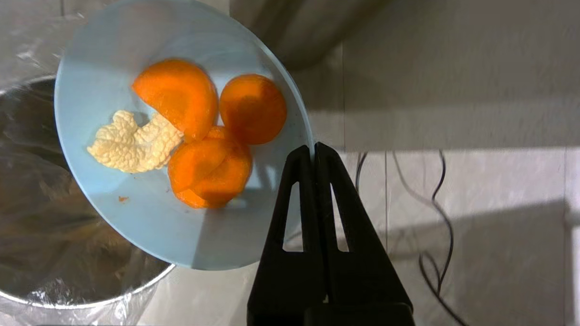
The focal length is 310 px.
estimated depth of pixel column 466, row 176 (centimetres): 74.9
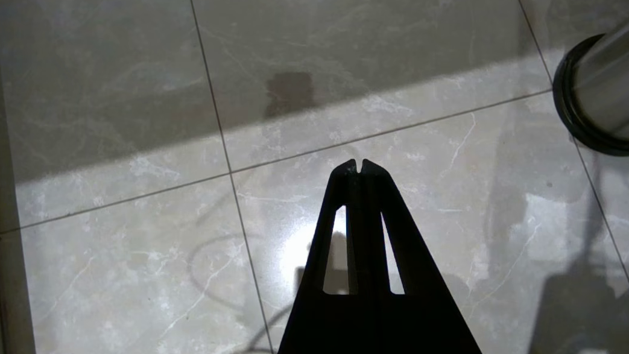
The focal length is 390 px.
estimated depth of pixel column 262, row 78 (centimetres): 74.8
